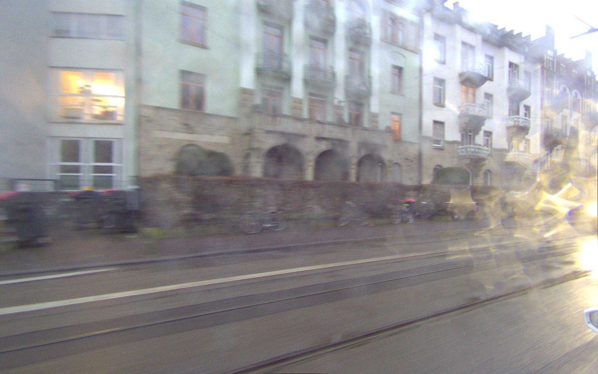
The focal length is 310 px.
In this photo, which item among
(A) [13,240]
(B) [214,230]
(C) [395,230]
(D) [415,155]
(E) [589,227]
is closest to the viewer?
(A) [13,240]

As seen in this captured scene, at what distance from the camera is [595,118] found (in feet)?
135

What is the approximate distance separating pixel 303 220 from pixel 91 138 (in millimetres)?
13328

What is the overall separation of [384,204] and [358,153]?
15.7ft

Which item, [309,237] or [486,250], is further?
[309,237]

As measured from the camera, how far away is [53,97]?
17185 millimetres

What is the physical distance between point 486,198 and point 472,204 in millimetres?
2379

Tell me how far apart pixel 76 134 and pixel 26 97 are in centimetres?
259

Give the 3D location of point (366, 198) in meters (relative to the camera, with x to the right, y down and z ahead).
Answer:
(3.01, 0.42, 14.08)

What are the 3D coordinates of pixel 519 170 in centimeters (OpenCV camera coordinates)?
(2249, -188, 3160)

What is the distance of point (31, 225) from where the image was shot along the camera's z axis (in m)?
8.01

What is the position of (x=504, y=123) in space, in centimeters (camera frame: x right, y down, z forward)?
(2038, -632, 3077)

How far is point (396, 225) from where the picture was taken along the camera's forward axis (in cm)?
1311

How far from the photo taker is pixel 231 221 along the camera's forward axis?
427 inches

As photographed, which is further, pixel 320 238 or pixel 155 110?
pixel 155 110

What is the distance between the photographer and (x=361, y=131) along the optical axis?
62.2 ft

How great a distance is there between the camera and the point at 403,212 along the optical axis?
14.9 metres

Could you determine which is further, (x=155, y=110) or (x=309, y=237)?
(x=155, y=110)

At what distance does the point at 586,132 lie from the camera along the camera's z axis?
42245 mm

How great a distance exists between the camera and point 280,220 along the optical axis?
458 inches

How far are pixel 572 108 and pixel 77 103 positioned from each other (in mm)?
52645

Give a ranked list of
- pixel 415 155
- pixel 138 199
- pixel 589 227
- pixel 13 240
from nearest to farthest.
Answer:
pixel 13 240 < pixel 138 199 < pixel 589 227 < pixel 415 155

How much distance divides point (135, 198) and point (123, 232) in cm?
144
